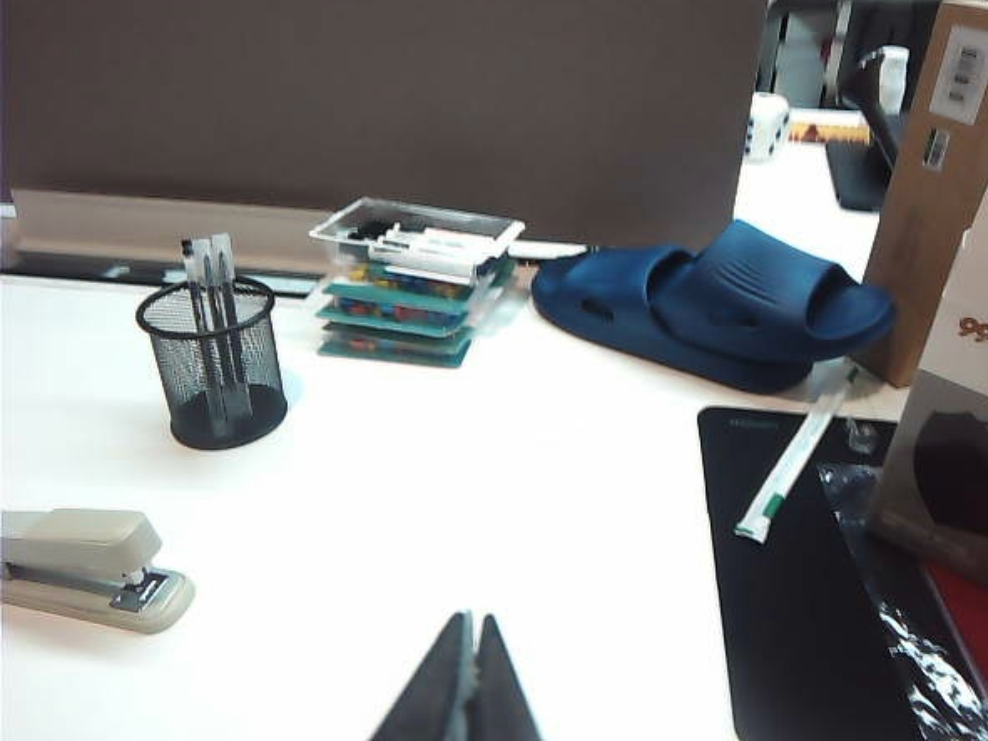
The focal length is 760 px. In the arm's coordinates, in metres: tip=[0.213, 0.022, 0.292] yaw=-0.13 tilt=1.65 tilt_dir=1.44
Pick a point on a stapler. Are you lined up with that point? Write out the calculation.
Stapler: at (86, 564)
Going straight down, the gripper lands: below the picture
Error right in the picture ≈ -0.230 m
Error up in the picture ≈ 0.224 m
Picture right, in the arm's axes = (cos(yaw), sin(yaw)) = (cos(-0.13), sin(-0.13)) = (0.992, -0.130)
Picture up, in the arm's axes = (-sin(yaw), cos(yaw)) = (0.130, 0.992)
Move = error right × picture right + error up × picture up = -0.230 × (0.992, -0.130) + 0.224 × (0.130, 0.992) = (-0.199, 0.252) m
Goal = tip + move = (0.213, 0.022) + (-0.199, 0.252) = (0.014, 0.274) m
Length of the move = √((-0.199)² + 0.252²) = 0.321 m
Lined up (within 0.02 m)? 0.321 ≥ 0.02, so no
